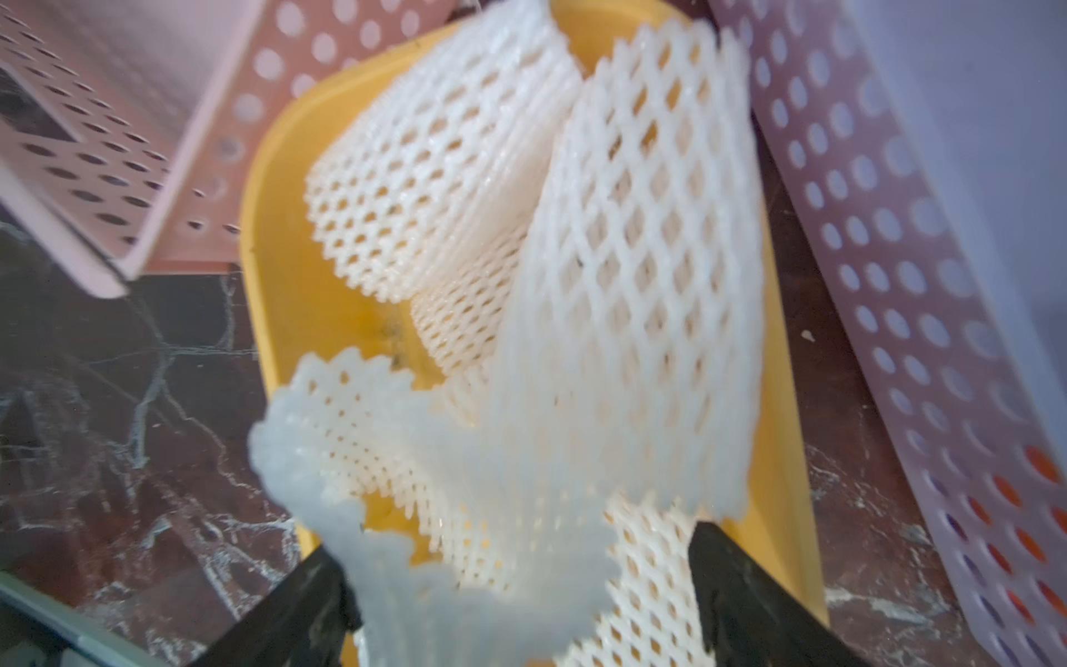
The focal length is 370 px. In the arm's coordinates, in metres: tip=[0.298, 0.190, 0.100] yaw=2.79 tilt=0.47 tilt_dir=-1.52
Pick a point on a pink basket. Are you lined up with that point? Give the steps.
Pink basket: at (161, 84)
Where the gripper would land: (561, 436)
Error right in the picture ≈ -0.230 m
Error up in the picture ≈ 0.176 m
Picture right, in the arm's axes = (cos(yaw), sin(yaw)) = (cos(2.79), sin(2.79)) = (-0.939, 0.344)
Picture up, in the arm's axes = (-sin(yaw), cos(yaw)) = (-0.344, -0.939)
Move = error right × picture right + error up × picture up = -0.230 × (-0.939, 0.344) + 0.176 × (-0.344, -0.939) = (0.155, -0.244) m
Target = tip + move = (0.298, 0.190) + (0.155, -0.244) = (0.453, -0.054) m
Length of the move = √(0.155² + (-0.244)²) = 0.289 m
Lined up (within 0.02 m)? 0.289 ≥ 0.02, so no
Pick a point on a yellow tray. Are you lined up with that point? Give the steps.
Yellow tray: at (309, 315)
Where the gripper would land: (561, 436)
Error right in the picture ≈ -0.097 m
Error up in the picture ≈ 0.054 m
Picture right, in the arm's axes = (cos(yaw), sin(yaw)) = (cos(2.79), sin(2.79)) = (-0.939, 0.344)
Picture up, in the arm's axes = (-sin(yaw), cos(yaw)) = (-0.344, -0.939)
Move = error right × picture right + error up × picture up = -0.097 × (-0.939, 0.344) + 0.054 × (-0.344, -0.939) = (0.073, -0.084) m
Target = tip + move = (0.298, 0.190) + (0.073, -0.084) = (0.371, 0.106) m
Length of the move = √(0.073² + (-0.084)²) = 0.111 m
Lined up (within 0.02 m)? 0.111 ≥ 0.02, so no
